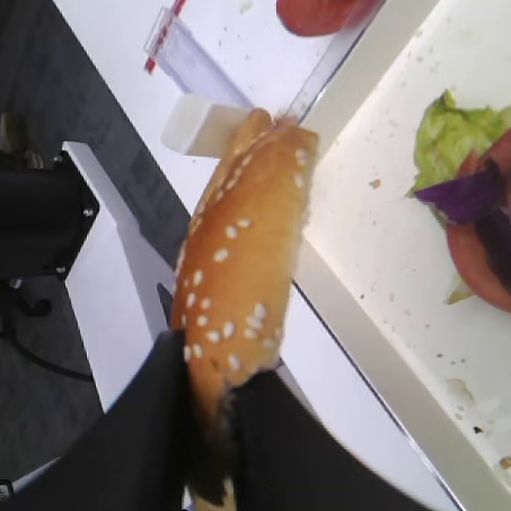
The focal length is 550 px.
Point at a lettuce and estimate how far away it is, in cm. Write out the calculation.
Pixel: (449, 139)
Opposite edges: (438, 98), (484, 152)
Size in the image = √((484 − 438)² + (152 − 98)²) = 71 px
True size ≈ 2.9 cm
Depth = focal length × true size ÷ size in the image = 550 × 2.9 ÷ 71 = 22.5 cm
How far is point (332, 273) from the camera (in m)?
0.31
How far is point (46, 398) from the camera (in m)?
2.06
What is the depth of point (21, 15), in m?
2.29
